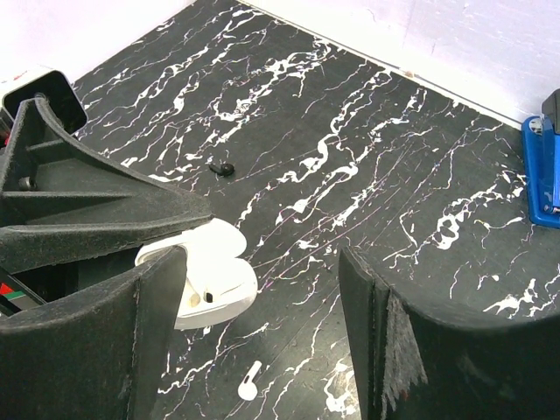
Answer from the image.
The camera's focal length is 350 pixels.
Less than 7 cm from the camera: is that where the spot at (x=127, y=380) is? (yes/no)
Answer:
no
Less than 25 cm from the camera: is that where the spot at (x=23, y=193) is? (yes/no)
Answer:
yes
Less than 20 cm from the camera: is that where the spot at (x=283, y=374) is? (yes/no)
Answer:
no
